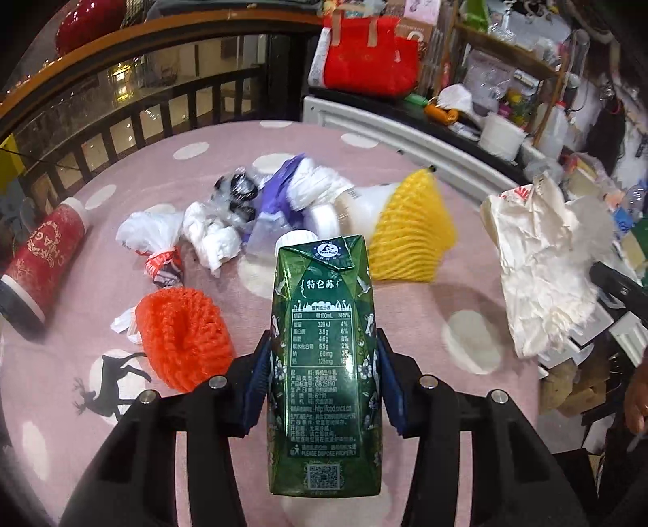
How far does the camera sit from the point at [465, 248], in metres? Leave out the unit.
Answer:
0.273
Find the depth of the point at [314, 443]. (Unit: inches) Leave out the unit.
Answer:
3.0
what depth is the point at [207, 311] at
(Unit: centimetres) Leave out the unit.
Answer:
15.5
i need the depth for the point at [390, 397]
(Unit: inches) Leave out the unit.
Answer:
3.1
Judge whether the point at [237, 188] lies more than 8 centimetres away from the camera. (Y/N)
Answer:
Y
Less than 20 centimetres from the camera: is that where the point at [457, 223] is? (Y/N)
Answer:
N
